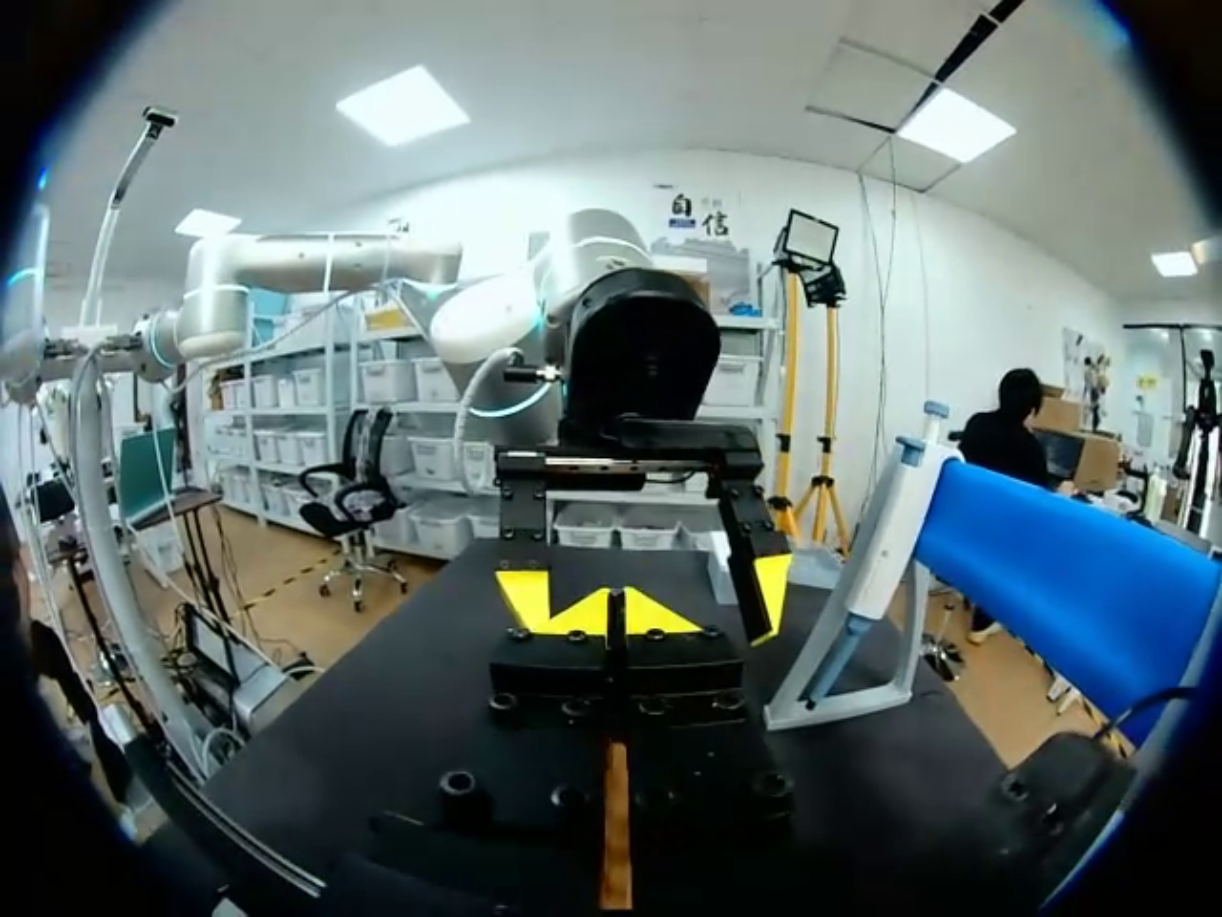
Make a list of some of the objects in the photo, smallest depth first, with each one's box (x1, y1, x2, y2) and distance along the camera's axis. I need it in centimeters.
1. black office chair: [298, 409, 409, 611], 169.0 cm
2. white storage bin: [705, 355, 762, 407], 177.5 cm
3. white storage bin: [462, 441, 495, 489], 188.1 cm
4. white storage bin: [359, 359, 416, 403], 191.7 cm
5. white storage bin: [412, 357, 460, 403], 194.5 cm
6. white storage bin: [411, 437, 456, 481], 197.2 cm
7. white storage bin: [412, 499, 472, 558], 199.8 cm
8. white storage bin: [619, 506, 680, 550], 204.3 cm
9. white storage bin: [380, 434, 414, 478], 204.7 cm
10. white storage bin: [554, 504, 615, 548], 206.4 cm
11. white storage bin: [468, 499, 500, 539], 208.5 cm
12. white storage bin: [296, 432, 328, 468], 209.9 cm
13. white storage bin: [374, 508, 416, 550], 210.6 cm
14. white storage bin: [277, 376, 298, 409], 212.0 cm
15. white storage bin: [275, 432, 304, 468], 214.4 cm
16. white storage bin: [260, 483, 288, 518], 225.4 cm

